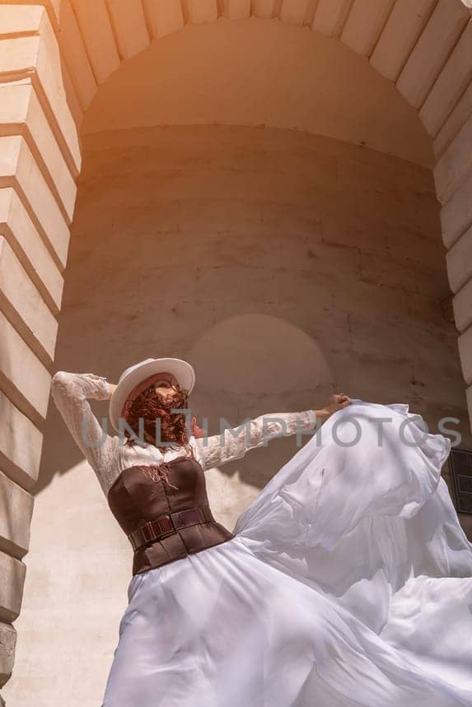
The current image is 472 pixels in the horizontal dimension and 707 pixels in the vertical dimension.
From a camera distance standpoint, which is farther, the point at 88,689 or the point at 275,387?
the point at 275,387

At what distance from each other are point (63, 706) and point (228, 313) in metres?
3.69

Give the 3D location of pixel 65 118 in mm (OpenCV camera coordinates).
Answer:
(-1163, -1593, 5259)

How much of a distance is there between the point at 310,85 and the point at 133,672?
6.63 m

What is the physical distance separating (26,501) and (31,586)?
84.6 inches

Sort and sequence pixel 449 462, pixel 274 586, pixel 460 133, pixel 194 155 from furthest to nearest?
pixel 194 155
pixel 449 462
pixel 460 133
pixel 274 586

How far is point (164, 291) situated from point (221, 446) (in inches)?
152

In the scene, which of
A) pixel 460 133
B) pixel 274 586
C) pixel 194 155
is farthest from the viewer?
pixel 194 155

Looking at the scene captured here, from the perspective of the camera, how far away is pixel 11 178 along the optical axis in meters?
4.34

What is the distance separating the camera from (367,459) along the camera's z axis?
330cm

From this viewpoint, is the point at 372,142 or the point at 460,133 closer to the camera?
the point at 460,133

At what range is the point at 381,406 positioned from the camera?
11.4 ft

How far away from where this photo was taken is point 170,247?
736 centimetres

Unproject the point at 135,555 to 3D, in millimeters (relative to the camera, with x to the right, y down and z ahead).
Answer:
(-399, 808, 2849)

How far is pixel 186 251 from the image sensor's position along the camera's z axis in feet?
24.0

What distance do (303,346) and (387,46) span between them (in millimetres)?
2606

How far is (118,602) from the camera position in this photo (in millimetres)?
5856

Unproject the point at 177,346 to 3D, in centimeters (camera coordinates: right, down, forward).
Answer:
(-54, -5, 682)

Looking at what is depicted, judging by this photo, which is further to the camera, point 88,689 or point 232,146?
point 232,146

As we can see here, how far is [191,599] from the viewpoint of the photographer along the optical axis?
106 inches

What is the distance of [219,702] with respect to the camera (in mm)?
2526

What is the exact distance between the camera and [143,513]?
2950 mm

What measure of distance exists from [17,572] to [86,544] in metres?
2.14
